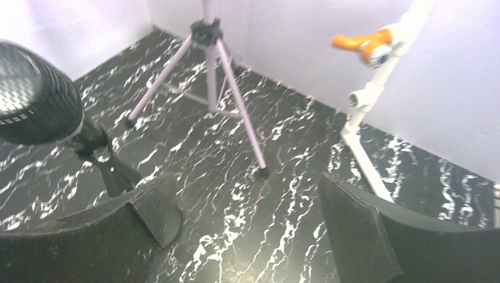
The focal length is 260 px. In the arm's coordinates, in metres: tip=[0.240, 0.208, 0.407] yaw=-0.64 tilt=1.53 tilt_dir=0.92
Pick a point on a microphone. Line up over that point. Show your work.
Microphone: at (42, 115)
Going straight down, the gripper lands: below the image
Offset right in the image: about -0.108 m
Offset up in the image: about 0.017 m
Image right, in the arm's axes = (cos(yaw), sin(yaw)) = (cos(-0.64), sin(-0.64)) = (0.802, -0.597)
Image up, in the arm's axes = (-sin(yaw), cos(yaw)) = (0.597, 0.802)
Move = offset right * image right + offset up * image up = -0.108 * (0.802, -0.597) + 0.017 * (0.597, 0.802) = (-0.076, 0.078) m
Goal = tip + move = (0.240, 0.208) + (-0.076, 0.078) = (0.164, 0.286) m
Length of the move = sqrt((-0.076)^2 + 0.078^2) = 0.109 m
Lined up to begin with (within 0.02 m)? 0.109 >= 0.02, so no
